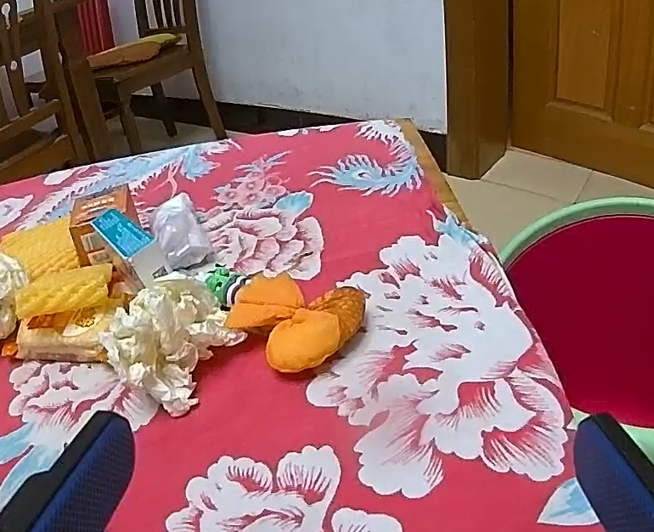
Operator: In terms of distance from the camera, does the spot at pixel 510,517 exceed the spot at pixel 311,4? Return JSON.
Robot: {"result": false}
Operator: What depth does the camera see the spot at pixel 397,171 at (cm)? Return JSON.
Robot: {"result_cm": 42.7}
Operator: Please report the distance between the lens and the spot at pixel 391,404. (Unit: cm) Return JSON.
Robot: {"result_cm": 23.6}
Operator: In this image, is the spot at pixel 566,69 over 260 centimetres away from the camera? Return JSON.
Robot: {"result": false}
